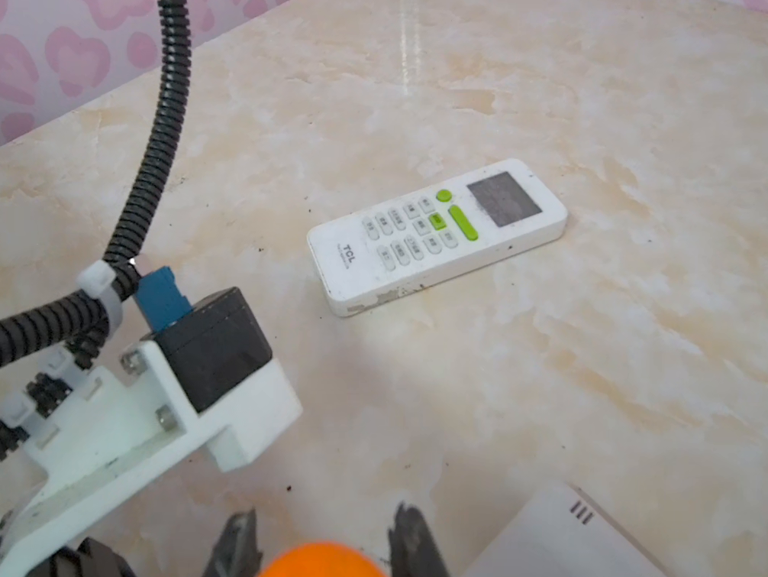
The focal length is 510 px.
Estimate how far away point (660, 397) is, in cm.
22.4
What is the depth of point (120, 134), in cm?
42.6
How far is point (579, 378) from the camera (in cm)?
23.5
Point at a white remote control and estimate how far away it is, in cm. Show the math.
Pixel: (492, 212)
Opposite edges: (320, 275), (550, 193)
Span in the image = √((550 − 320)² + (275 − 193)²) = 244 px
True span ≈ 13.9 cm
Depth = focal length × true span / span in the image = 510 × 13.9 / 244 = 29.1 cm
